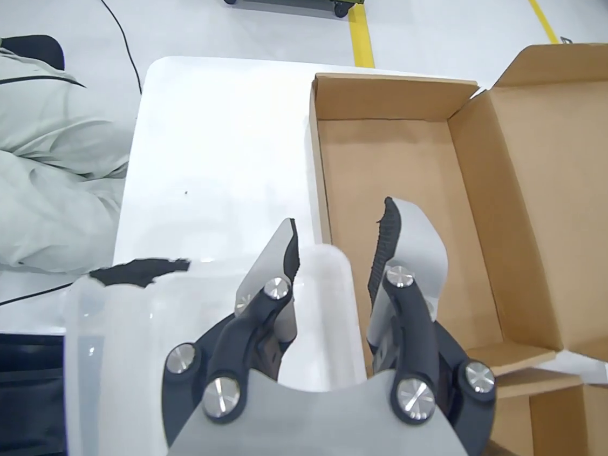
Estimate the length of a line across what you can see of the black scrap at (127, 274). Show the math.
Actual size ≈ 6.2 cm
Edge pixels: (92, 278), (187, 269)
Size in pixels = √((187 - 92)² + (278 - 269)²) = 95 px
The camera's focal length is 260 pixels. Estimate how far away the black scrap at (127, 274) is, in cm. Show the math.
Distance = focal length · actual size / size in pixels = 260 · 6.2 / 95 = 17.0 cm
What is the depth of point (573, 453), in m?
0.215
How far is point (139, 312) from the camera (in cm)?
24.5
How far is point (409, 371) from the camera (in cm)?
6.1
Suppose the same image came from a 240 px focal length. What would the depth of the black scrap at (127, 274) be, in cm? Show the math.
Distance = focal length · actual size / size in pixels = 240 · 6.2 / 95 = 15.7 cm
